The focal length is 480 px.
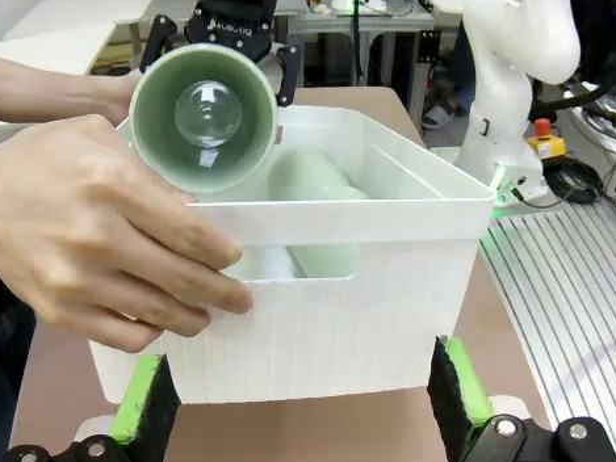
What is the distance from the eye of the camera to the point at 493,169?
0.89 metres

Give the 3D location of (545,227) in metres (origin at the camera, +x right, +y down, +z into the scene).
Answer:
(0.485, -0.004, 0.891)

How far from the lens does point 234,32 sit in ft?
1.35

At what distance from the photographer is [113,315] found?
187 millimetres

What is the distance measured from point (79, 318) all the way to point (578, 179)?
1.10 m

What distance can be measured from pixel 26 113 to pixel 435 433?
61.6cm

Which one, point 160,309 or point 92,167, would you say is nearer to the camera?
point 92,167

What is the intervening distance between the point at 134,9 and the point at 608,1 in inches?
96.68

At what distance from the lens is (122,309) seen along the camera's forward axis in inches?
7.18

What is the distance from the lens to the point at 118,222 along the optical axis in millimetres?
173

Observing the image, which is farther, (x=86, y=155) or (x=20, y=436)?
(x=20, y=436)

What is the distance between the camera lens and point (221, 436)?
452 mm

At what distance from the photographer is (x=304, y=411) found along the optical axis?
0.48 meters

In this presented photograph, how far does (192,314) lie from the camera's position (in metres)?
0.20

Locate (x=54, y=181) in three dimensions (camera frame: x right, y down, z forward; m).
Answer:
(-0.099, -0.019, 0.167)

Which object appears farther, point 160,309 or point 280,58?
point 280,58

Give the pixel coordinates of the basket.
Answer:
(371, 285)

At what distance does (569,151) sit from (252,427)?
3.363 feet
